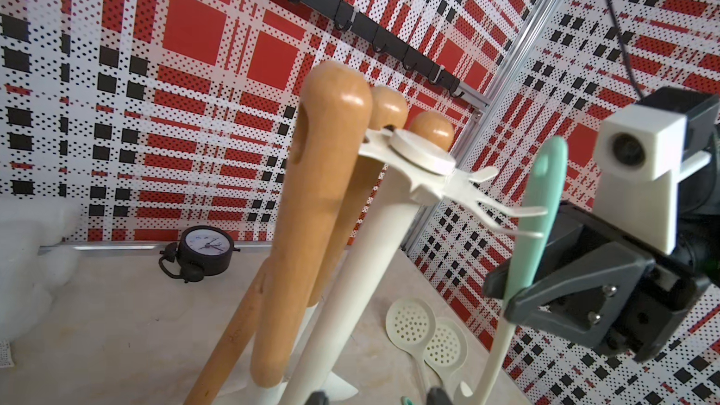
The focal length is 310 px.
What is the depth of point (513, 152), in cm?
80.7
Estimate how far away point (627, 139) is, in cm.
17.4
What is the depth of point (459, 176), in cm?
13.4
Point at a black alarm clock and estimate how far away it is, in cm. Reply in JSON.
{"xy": [202, 249], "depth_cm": 54.4}
